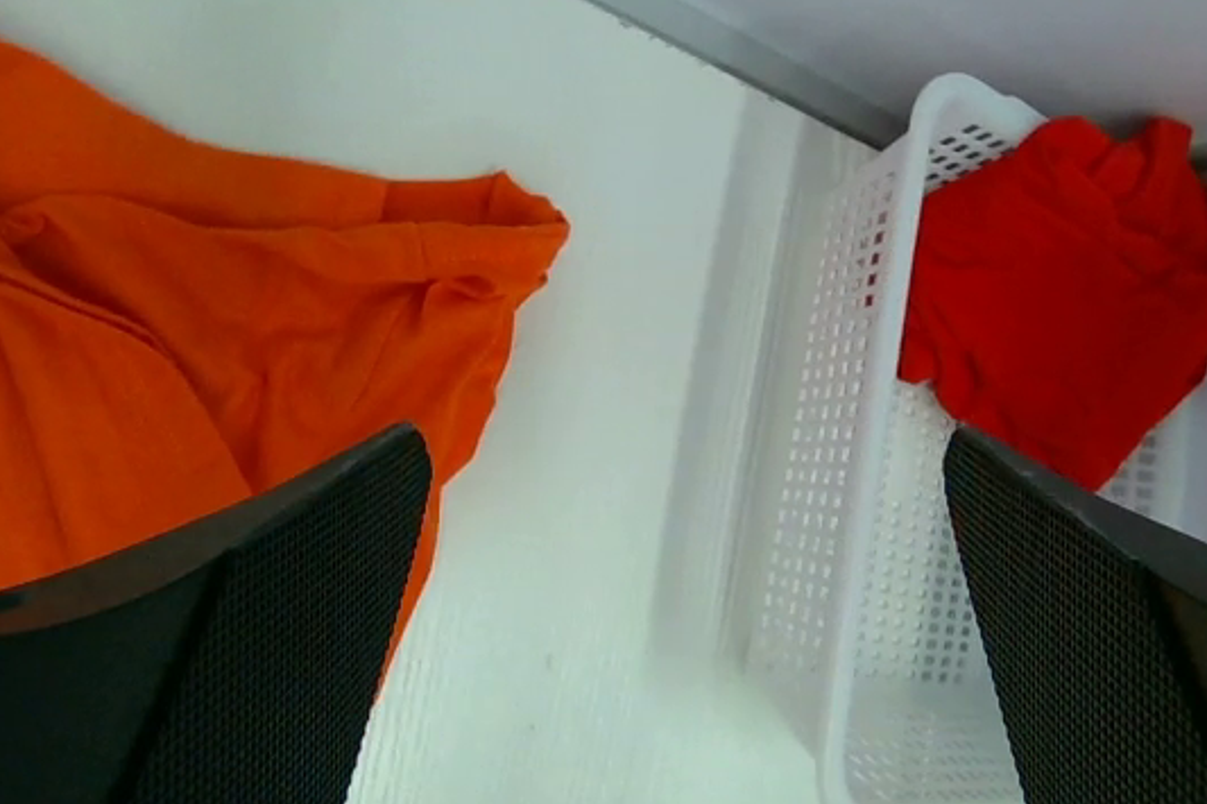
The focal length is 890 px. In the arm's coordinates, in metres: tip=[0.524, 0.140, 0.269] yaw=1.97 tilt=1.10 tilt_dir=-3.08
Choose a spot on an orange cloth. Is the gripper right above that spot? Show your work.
Orange cloth: pixel (198, 315)
Going straight down, the gripper lands at: (354, 438)
Gap right in the image ~ -0.060 m
Gap up in the image ~ 0.043 m
Image right, in the arm's axes = (cos(yaw), sin(yaw)) = (cos(1.97), sin(1.97)) = (-0.389, 0.921)
Image up, in the arm's axes = (-sin(yaw), cos(yaw)) = (-0.921, -0.389)
Move = gap right * image right + gap up * image up = -0.060 * (-0.389, 0.921) + 0.043 * (-0.921, -0.389) = (-0.016, -0.072) m
Target = tip + move = (0.524, 0.140) + (-0.016, -0.072) = (0.508, 0.068) m
Distance to move = sqrt((-0.016)**2 + (-0.072)**2) = 0.074 m
Lined up (within 0.02 m)? 0.074 >= 0.02, so no
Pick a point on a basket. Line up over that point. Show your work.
Basket: pixel (845, 479)
Going straight down, the gripper lands at: (354, 438)
Gap right in the image ~ 0.193 m
Gap up in the image ~ -0.016 m
Image right, in the arm's axes = (cos(yaw), sin(yaw)) = (cos(1.97), sin(1.97)) = (-0.389, 0.921)
Image up, in the arm's axes = (-sin(yaw), cos(yaw)) = (-0.921, -0.389)
Move = gap right * image right + gap up * image up = 0.193 * (-0.389, 0.921) + (-0.016) * (-0.921, -0.389) = (-0.060, 0.184) m
Target = tip + move = (0.524, 0.140) + (-0.060, 0.184) = (0.464, 0.324) m
Distance to move = sqrt((-0.060)**2 + 0.184**2) = 0.194 m
Lined up to begin with (within 0.02 m)? 0.194 >= 0.02, so no
